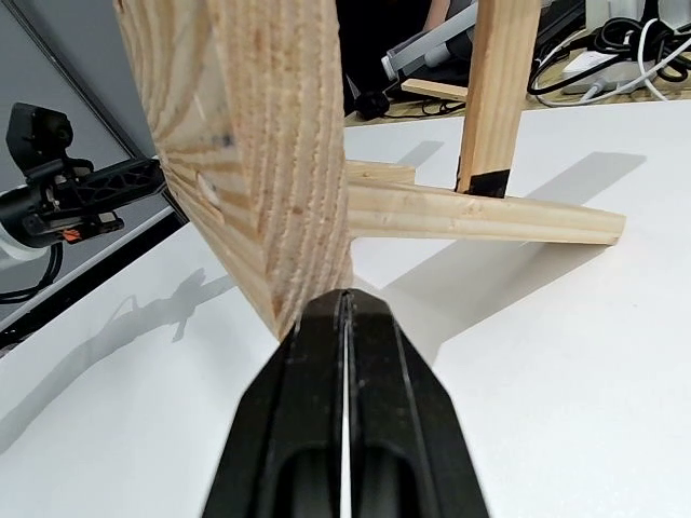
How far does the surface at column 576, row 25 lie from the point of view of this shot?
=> 533 millimetres
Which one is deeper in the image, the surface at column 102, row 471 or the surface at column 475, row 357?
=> The surface at column 102, row 471
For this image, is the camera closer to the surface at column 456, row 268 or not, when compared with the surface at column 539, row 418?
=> Nope
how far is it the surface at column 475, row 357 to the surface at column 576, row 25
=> 651 millimetres
